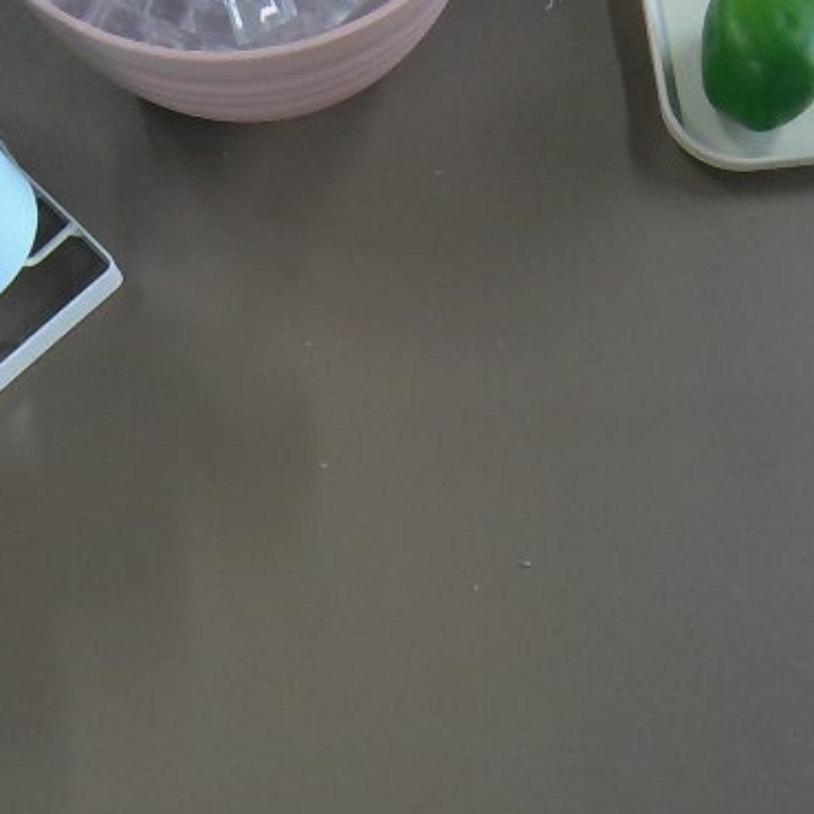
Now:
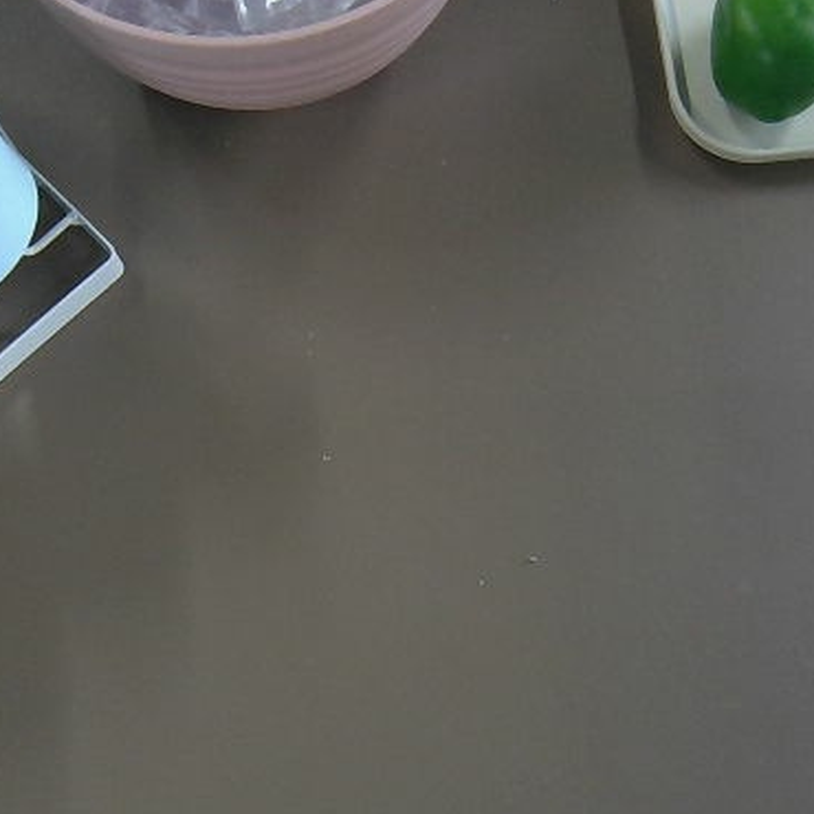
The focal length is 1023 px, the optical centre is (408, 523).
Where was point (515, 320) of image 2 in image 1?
[510, 327]
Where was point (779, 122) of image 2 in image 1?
[769, 130]
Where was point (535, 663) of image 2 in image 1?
[531, 667]
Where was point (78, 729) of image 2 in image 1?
[78, 735]
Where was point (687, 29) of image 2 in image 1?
[677, 40]
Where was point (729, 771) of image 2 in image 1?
[724, 773]
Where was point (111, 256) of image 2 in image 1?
[109, 266]
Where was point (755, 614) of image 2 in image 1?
[749, 618]
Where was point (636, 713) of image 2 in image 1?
[632, 716]
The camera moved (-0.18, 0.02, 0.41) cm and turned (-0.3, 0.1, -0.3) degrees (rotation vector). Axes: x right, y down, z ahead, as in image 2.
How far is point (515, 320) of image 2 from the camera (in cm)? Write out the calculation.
Match in image 1: (510, 327)
Lens distortion: small
Corrected for the turn = (510, 327) rotated by (0.3, -0.1, 0.3) degrees = (509, 322)
Shift in x = 509 - 515 = -6 px, too small to triangulate
Estimated depth ~ 42.1 cm
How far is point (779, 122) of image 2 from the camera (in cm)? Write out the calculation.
Match in image 1: (769, 130)
Lens distortion: small
Corrected for the turn = (769, 130) rotated by (0.3, -0.1, 0.3) degrees = (770, 126)
Shift in x = 770 - 779 = -9 px, too small to triangulate
Estimated depth ~ 42.1 cm
